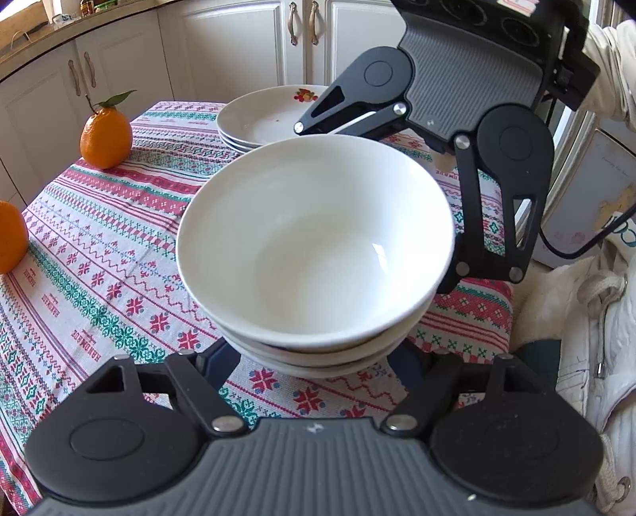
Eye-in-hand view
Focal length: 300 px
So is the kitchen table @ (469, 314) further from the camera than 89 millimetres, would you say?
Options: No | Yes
Yes

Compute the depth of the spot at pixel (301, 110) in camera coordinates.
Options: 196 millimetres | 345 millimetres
345 millimetres

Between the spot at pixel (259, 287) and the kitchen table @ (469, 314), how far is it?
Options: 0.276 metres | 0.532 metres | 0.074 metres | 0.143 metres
0.143 metres

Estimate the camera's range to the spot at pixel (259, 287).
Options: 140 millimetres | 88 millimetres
140 millimetres

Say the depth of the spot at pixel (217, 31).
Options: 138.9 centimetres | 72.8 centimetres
72.8 centimetres

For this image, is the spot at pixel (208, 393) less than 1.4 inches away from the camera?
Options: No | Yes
No

